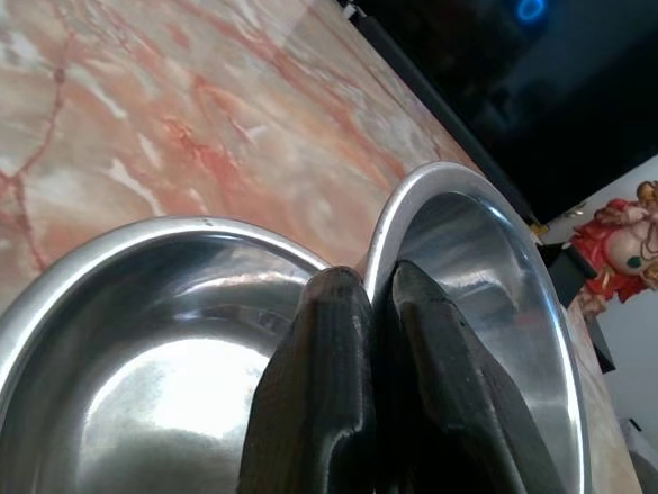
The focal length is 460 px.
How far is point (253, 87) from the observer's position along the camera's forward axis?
0.38m

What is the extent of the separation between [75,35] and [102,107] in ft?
0.18

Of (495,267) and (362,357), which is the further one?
(495,267)

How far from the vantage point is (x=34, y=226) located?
177mm

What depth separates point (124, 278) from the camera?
0.470 feet

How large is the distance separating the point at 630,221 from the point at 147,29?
1475 mm

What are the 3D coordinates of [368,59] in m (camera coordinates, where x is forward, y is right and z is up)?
(0.715, 0.061, 0.292)

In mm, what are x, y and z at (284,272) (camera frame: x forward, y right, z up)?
(192, -19, -11)

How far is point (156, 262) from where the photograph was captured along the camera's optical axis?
0.509ft

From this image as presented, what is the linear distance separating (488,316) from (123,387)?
13.3 cm

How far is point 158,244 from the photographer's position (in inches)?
6.07

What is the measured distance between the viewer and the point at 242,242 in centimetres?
18.2

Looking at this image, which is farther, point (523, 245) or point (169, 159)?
point (169, 159)

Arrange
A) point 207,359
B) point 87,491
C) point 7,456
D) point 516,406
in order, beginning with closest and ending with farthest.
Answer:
point 516,406 → point 7,456 → point 87,491 → point 207,359

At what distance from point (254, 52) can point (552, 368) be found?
367mm

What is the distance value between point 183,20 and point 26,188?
23.2 centimetres

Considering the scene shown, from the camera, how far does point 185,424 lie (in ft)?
0.52

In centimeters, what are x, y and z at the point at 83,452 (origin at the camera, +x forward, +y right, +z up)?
(13.2, -7.0, -5.9)

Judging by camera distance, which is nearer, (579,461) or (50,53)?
(579,461)

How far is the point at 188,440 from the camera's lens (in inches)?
6.14

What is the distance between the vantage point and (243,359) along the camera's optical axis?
185 mm

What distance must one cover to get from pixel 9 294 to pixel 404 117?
0.58m

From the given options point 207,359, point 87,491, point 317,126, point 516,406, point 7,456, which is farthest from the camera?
point 317,126
